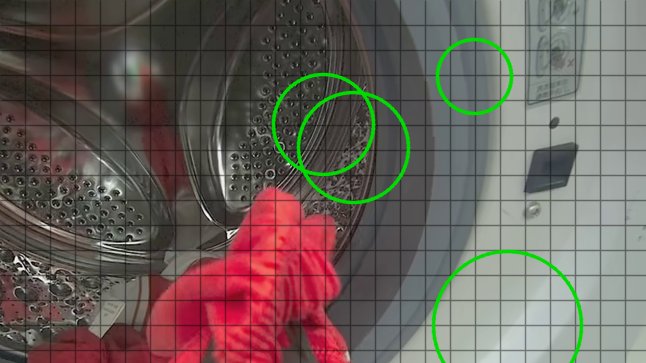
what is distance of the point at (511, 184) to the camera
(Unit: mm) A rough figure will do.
About 176 millimetres.
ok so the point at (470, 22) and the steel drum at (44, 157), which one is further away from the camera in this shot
The steel drum at (44, 157), by depth.
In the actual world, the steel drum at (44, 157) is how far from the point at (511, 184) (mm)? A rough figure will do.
464 millimetres
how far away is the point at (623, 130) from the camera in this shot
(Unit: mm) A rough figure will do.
Around 172 millimetres.
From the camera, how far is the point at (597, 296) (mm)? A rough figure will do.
Looks like 220 millimetres.
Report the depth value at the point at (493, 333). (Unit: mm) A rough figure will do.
Approximately 213 millimetres.
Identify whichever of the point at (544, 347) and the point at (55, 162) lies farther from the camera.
My answer is the point at (55, 162).
